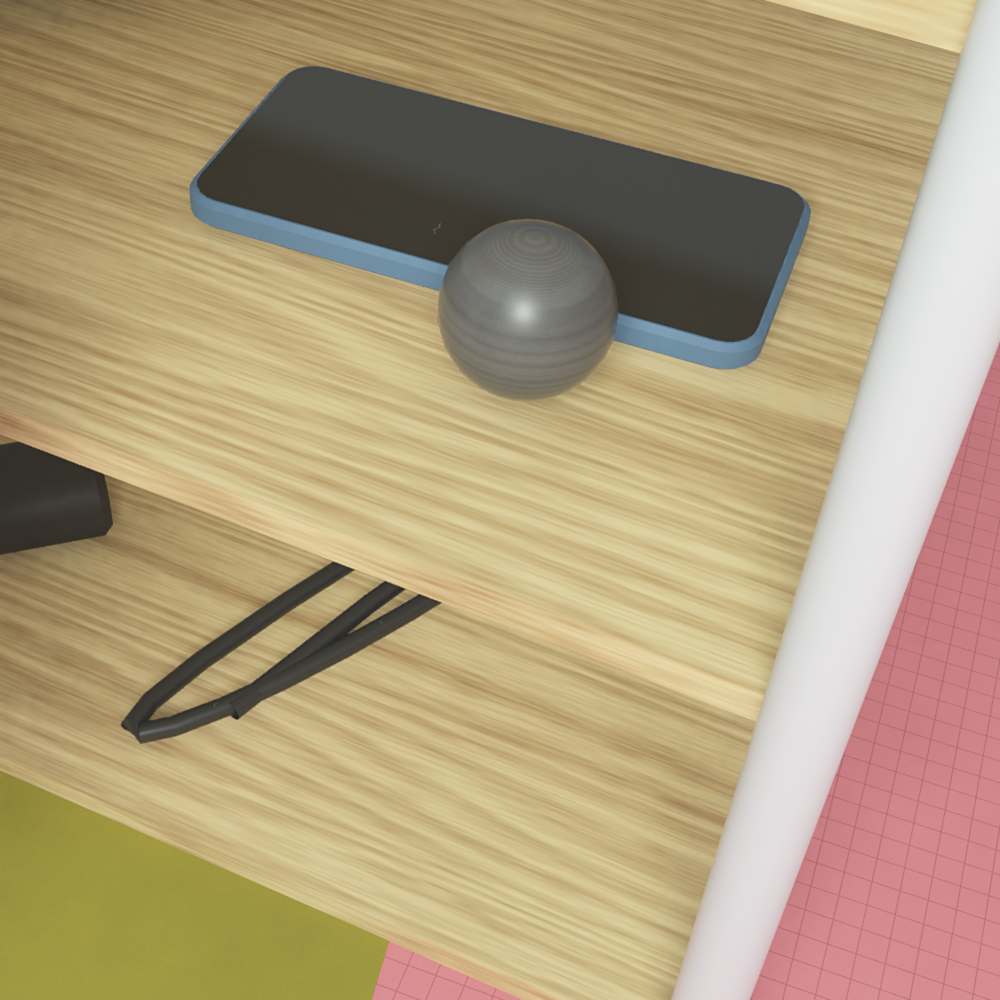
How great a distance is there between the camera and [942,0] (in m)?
0.209

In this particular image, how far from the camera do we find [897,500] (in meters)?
0.256

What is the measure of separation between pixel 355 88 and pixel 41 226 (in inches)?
3.68

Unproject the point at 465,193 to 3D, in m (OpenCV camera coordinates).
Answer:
(-0.009, -0.077, 0.405)

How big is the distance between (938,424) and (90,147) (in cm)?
26.1

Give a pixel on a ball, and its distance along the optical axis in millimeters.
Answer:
(527, 310), 336 millimeters

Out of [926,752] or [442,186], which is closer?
[442,186]

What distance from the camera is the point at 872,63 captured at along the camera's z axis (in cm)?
47.9

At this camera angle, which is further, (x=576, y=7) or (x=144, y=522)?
(x=144, y=522)

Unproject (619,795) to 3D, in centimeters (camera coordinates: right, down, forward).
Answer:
(3.5, 8.6, 46.9)

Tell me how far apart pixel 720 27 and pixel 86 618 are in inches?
10.41

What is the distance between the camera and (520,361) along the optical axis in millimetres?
340

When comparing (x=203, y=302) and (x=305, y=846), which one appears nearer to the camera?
(x=203, y=302)

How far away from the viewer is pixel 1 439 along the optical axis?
552mm

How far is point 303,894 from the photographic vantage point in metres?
0.445

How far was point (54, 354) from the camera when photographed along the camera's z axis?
365mm

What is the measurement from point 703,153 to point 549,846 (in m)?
0.197

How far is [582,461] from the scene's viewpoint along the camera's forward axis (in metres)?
0.353
